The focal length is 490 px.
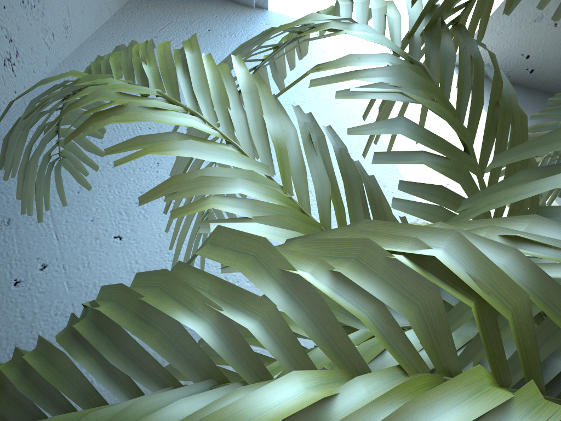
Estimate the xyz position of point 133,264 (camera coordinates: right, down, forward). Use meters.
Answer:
(-0.28, 0.10, 0.92)

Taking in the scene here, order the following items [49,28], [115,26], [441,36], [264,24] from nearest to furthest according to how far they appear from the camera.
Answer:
[441,36] → [49,28] → [115,26] → [264,24]

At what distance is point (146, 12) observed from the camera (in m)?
1.55

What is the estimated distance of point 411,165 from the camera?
1.28 meters

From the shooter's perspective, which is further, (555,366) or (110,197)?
(110,197)

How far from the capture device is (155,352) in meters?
0.82

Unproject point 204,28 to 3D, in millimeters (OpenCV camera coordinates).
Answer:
(-242, -582, 1552)

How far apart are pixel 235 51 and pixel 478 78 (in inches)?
8.8

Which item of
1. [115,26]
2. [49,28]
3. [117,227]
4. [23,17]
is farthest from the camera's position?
[115,26]

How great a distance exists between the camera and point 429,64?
363mm

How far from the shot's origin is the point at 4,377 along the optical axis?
0.19 metres

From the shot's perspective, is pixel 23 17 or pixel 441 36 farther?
pixel 23 17

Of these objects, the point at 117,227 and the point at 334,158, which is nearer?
the point at 117,227

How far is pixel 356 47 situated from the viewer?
5.44 ft

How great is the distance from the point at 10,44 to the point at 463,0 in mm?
1496

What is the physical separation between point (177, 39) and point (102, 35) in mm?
215

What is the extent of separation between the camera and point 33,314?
821 millimetres

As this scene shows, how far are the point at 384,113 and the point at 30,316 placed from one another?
69 centimetres

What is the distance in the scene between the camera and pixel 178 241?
75 cm

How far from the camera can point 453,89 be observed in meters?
1.59

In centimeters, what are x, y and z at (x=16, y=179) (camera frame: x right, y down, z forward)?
(-55, -6, 100)

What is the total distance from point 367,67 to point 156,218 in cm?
92

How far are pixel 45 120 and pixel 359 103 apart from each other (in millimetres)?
1169
